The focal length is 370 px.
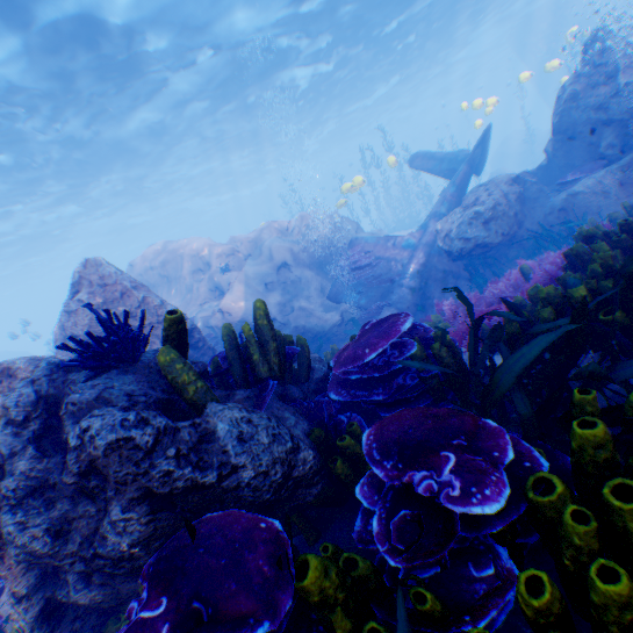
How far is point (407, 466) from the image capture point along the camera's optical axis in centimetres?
179

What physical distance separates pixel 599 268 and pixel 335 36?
24.8 meters

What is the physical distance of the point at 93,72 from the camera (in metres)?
15.9

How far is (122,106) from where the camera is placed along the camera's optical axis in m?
19.4

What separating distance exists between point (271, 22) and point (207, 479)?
2168 cm

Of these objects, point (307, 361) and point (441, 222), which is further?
point (441, 222)

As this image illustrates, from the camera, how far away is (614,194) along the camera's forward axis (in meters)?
8.75

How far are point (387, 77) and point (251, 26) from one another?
69.2 ft

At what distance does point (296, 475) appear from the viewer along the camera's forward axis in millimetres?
2479

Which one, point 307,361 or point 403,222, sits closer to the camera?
point 307,361

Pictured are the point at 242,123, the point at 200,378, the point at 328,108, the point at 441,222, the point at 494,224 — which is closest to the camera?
the point at 200,378

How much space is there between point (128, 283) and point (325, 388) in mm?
5871

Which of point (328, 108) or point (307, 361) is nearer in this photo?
point (307, 361)

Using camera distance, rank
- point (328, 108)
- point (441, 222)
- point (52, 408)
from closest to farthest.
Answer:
point (52, 408)
point (441, 222)
point (328, 108)

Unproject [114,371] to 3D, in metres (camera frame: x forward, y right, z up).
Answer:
(2.86, -1.55, -0.42)

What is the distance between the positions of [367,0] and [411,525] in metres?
25.2

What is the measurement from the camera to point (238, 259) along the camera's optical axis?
51.9 ft

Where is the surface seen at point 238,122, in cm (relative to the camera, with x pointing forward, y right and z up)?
(2906, -593, 1478)

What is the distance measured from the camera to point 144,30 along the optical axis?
48.5ft

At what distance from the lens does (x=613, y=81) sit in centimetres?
900

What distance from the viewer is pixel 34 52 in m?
13.5

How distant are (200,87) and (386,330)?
22.9 metres

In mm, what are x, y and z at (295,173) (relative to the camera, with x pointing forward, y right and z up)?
(66204, -3617, 24935)
